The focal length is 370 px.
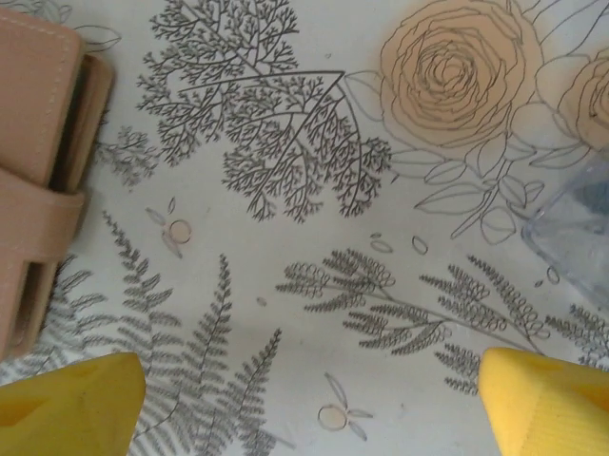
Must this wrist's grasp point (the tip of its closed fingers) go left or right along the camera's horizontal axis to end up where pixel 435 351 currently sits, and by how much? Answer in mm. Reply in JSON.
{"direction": "right", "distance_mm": 35}

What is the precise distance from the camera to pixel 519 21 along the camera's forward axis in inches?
3.68

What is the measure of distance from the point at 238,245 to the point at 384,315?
48mm

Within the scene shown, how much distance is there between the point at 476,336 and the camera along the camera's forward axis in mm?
101

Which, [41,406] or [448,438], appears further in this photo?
[448,438]

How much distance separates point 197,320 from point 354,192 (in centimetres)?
6.4

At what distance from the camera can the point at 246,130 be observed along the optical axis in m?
0.110

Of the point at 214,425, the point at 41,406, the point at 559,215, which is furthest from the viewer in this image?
the point at 214,425

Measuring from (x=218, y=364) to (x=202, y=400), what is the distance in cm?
1.4

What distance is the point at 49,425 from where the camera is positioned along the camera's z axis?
0.062 meters

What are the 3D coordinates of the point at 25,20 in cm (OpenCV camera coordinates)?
(-7.9, -5.8, 10.3)

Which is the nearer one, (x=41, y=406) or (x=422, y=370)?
(x=41, y=406)

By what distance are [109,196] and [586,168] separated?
13.8 centimetres

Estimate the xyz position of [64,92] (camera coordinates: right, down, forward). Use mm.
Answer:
(-69, -38, 103)

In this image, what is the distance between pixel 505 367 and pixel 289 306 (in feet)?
0.190

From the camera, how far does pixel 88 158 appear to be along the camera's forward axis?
0.397 ft

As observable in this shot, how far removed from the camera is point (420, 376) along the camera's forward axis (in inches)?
4.14

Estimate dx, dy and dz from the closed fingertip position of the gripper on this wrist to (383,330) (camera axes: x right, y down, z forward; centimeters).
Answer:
(2.1, -0.6, 1.3)

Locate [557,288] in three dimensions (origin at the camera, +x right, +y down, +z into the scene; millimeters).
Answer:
(66, 16, 96)

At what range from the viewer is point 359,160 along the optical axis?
10.4 centimetres

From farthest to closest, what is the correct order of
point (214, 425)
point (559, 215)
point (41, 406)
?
1. point (214, 425)
2. point (559, 215)
3. point (41, 406)

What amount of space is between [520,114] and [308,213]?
61 millimetres

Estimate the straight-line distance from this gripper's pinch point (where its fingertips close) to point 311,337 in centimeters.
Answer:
1.8

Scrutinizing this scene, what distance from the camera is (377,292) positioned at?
106 millimetres

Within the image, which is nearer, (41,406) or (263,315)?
(41,406)

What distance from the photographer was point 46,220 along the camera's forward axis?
106mm

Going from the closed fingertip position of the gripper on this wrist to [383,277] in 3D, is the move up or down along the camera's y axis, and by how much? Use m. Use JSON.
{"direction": "up", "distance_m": 0.021}
